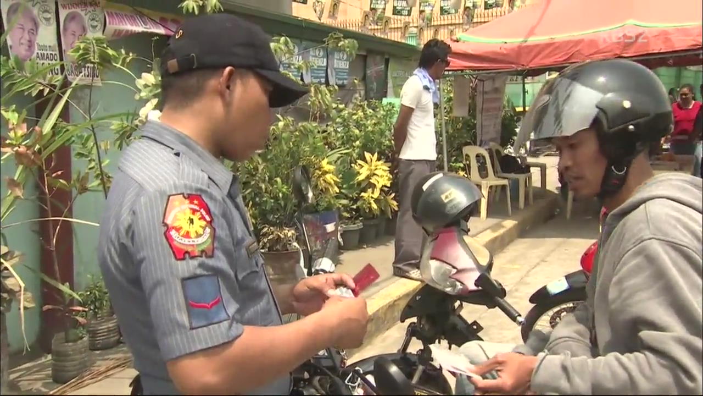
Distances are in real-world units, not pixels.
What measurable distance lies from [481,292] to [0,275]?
5.94 ft

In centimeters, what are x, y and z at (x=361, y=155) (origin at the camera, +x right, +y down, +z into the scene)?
(10, -45, 691)

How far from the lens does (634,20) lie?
6.97m

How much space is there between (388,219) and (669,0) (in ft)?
12.6

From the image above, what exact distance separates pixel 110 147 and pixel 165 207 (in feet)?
9.63

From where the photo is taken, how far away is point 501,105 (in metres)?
9.90

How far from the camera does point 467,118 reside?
9.70 meters

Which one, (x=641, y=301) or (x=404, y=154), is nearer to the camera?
(x=641, y=301)

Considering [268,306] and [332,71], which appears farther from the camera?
[332,71]

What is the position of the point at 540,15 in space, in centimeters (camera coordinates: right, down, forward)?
(231, -222, 794)

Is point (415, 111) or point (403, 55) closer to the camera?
point (415, 111)

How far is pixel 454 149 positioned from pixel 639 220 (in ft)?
26.4

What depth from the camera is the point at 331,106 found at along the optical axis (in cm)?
533

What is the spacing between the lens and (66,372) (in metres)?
3.35

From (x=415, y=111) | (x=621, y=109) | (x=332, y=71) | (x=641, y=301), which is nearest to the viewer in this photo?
(x=641, y=301)

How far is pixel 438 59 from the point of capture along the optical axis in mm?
5598

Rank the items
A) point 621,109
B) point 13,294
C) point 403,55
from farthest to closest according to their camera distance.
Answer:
point 403,55 → point 13,294 → point 621,109

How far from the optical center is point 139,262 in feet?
4.37

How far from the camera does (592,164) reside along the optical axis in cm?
179

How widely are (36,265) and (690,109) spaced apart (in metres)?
8.02

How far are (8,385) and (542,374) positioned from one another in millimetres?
1803

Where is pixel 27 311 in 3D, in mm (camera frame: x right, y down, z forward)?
(-1873, 656, 3764)

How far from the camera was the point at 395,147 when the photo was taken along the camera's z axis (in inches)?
226
